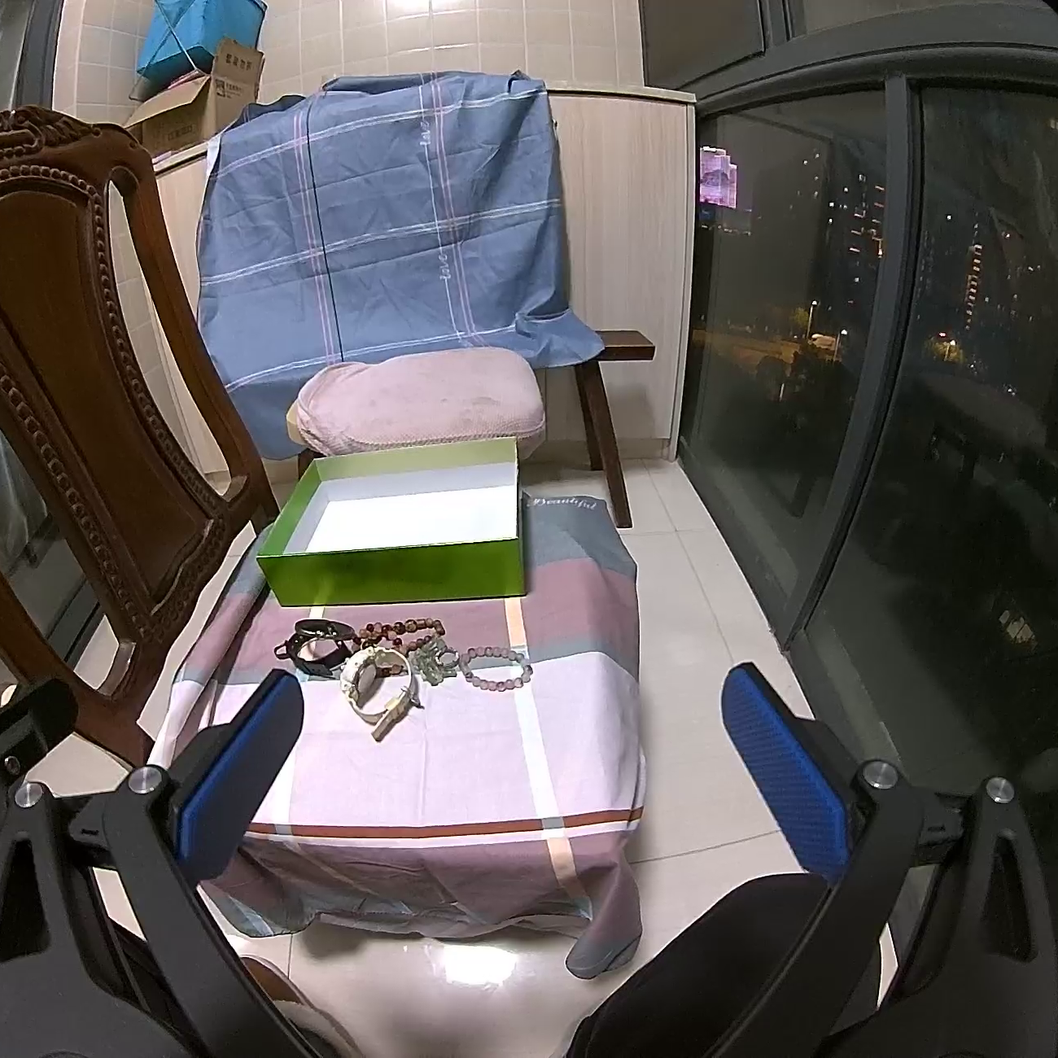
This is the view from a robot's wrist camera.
1. Can the hand, opened 20 inches, get around the green box?
yes
2. quick check: the pink cushion or the striped cloth at 497,810 closer to cam?
the striped cloth
